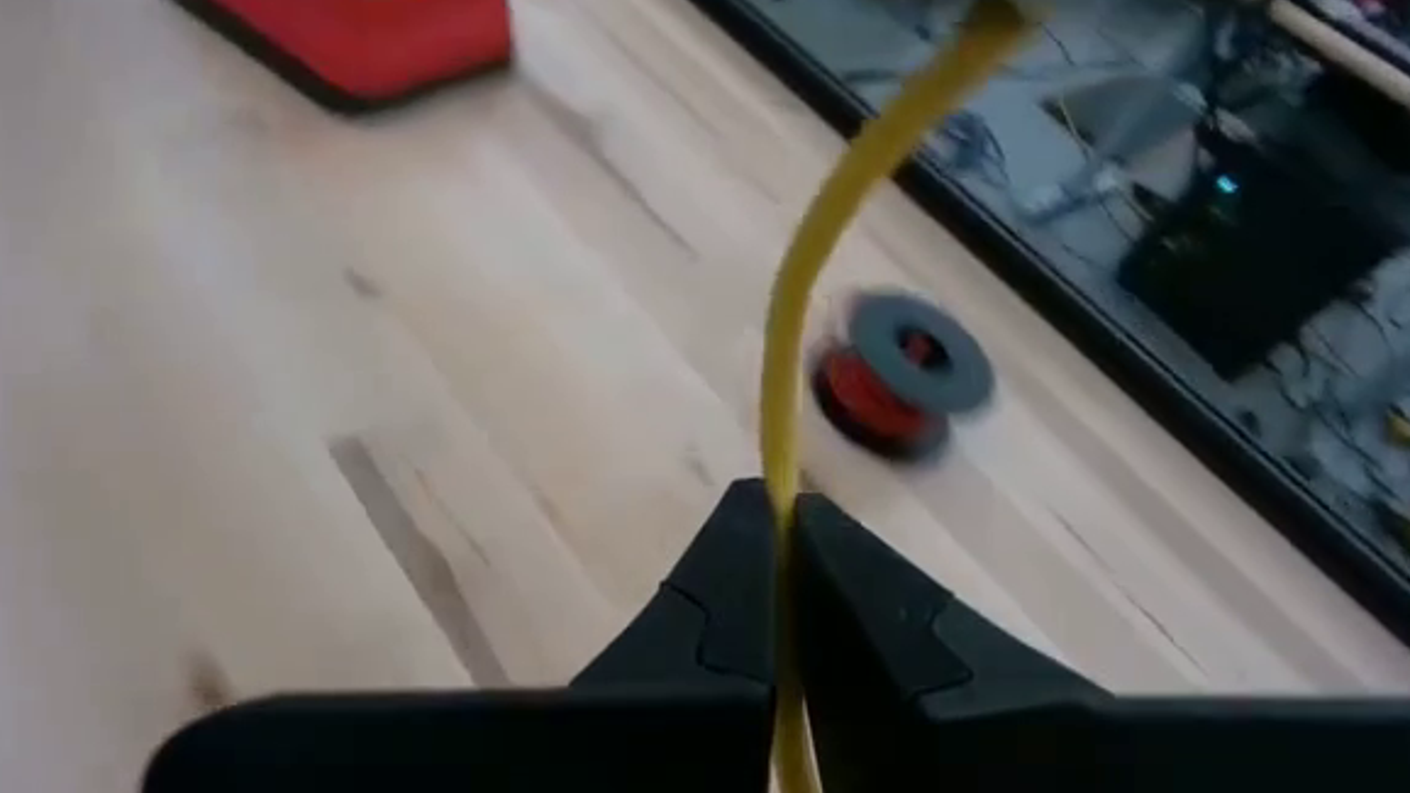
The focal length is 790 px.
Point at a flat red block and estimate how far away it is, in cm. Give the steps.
Pixel: (345, 3)
Opposite edges: (223, 28), (508, 28)
Size in pixels = 508 − 223 = 285 px
Real size ≈ 11.9 cm
Distance from the camera = focal length × real size / size in pixels = 790 × 11.9 / 285 = 33.0 cm
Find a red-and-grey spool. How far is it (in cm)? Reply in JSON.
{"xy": [903, 381], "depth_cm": 29.5}
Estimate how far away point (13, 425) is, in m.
0.199
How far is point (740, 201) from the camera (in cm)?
39.6
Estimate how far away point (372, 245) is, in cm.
28.5
